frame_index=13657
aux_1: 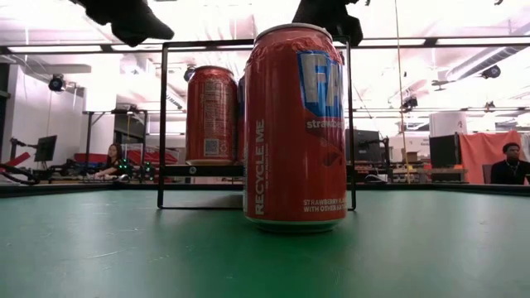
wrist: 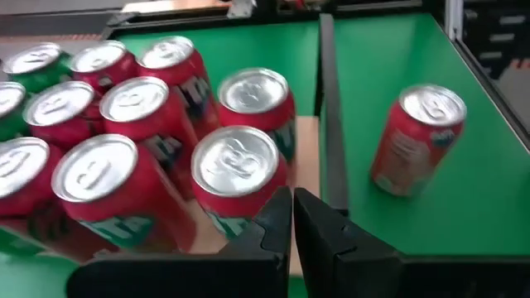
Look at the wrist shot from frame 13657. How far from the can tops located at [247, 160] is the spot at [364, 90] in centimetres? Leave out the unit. 34.4
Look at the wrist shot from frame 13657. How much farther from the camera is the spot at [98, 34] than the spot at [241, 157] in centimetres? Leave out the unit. 230.1
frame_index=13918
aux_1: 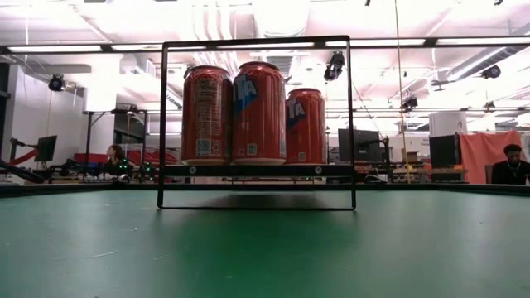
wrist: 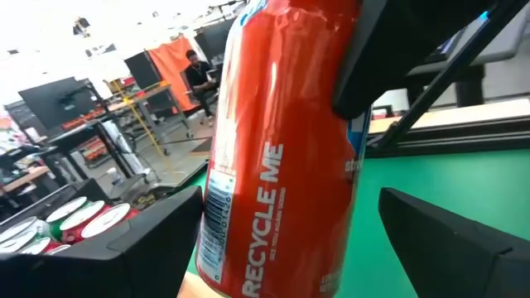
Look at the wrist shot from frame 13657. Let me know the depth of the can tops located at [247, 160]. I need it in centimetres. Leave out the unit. 16.4
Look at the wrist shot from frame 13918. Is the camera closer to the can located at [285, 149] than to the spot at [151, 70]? yes
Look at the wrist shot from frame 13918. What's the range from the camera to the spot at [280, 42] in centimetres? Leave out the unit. 8.3
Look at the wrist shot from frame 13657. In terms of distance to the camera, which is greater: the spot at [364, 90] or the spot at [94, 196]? spot at [364, 90]
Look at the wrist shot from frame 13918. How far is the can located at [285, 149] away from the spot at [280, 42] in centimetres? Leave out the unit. 3.3
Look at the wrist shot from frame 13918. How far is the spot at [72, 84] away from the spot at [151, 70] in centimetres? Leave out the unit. 217.4
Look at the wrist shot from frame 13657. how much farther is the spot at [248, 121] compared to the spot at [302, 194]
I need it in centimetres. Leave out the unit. 9.9
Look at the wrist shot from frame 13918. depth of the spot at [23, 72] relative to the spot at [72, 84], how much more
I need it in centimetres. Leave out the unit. 126.8
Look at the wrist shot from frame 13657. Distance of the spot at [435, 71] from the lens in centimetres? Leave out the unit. 45.6
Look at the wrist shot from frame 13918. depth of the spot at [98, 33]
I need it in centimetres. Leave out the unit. 480.3
